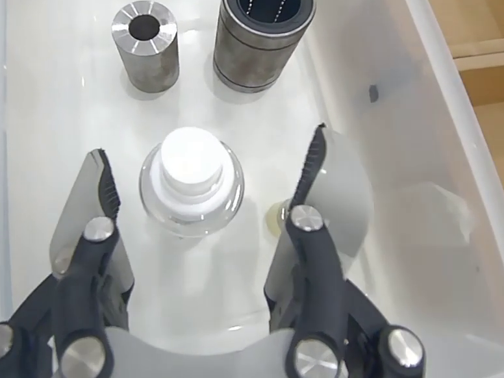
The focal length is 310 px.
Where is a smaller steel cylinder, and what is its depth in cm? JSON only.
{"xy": [147, 45], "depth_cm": 17.6}
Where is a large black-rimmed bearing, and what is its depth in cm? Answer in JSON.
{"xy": [262, 26], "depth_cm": 16.0}
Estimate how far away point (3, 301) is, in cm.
10.0
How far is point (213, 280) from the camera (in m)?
0.19
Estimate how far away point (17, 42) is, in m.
0.14
